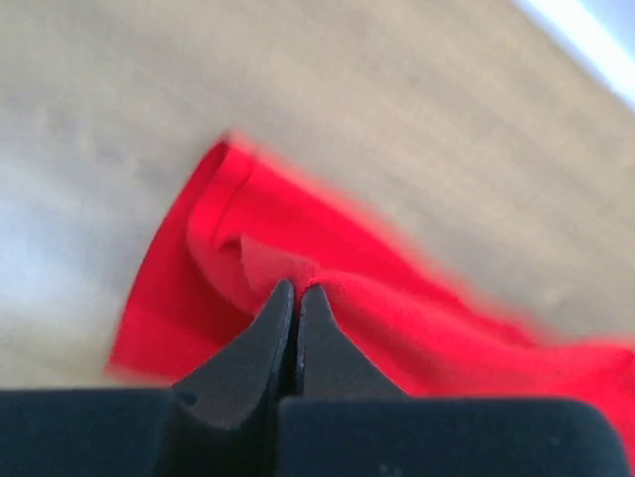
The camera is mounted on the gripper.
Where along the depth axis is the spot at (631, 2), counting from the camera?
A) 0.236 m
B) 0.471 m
B)

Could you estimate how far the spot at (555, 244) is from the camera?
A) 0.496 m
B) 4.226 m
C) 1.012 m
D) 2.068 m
A)

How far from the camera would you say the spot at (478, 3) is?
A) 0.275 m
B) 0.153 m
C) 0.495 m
C)

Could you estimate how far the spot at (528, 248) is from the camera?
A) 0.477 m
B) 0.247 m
A)

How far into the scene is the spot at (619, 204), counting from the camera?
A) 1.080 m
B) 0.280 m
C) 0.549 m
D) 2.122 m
C)

